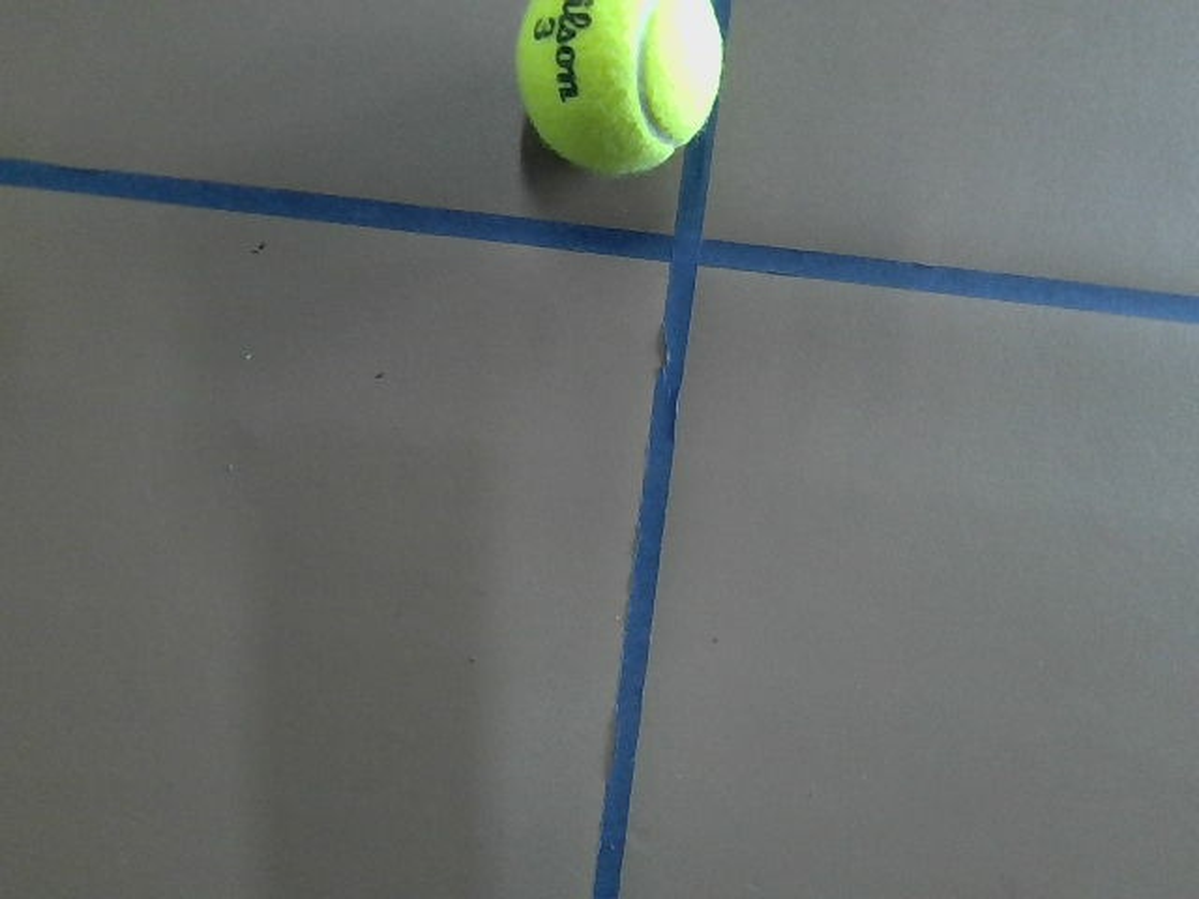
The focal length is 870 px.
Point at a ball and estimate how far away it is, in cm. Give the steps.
Position in the image: (617, 77)
Edge pixels: (518, 88), (718, 88)
Apparent size = 718 - 518 = 200 px
Actual size ≈ 6.3 cm
Depth = focal length × actual size / apparent size = 870 × 6.3 / 200 = 27.4 cm
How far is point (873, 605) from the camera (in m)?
0.33
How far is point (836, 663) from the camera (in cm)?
33.5
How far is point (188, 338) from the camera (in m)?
0.33
